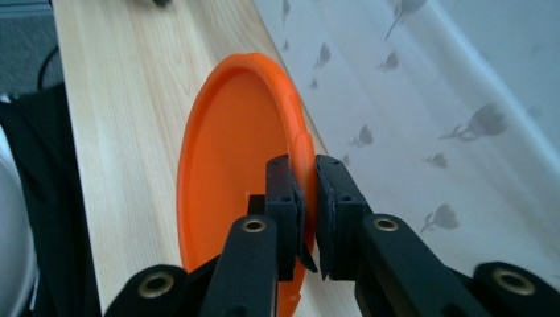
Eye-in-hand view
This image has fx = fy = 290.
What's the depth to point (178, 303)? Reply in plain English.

The depth at point (178, 303) is 5.3 cm.

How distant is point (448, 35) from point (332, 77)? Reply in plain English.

Measured in 3D, the distance from point (332, 77) to point (448, 35) is 12.7 cm.

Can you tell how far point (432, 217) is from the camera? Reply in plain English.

Point (432, 217) appears at a camera distance of 21.9 cm.

